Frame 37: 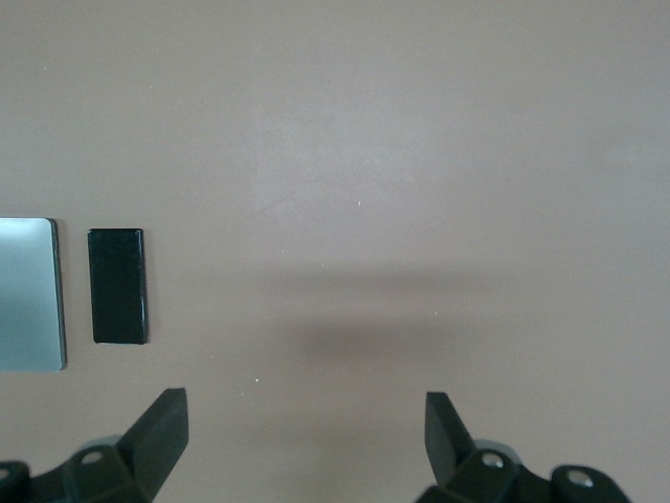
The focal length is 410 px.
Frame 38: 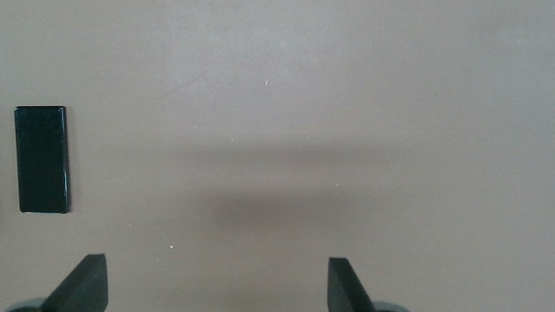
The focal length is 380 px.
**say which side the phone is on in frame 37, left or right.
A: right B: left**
B

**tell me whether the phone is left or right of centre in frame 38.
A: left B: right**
A

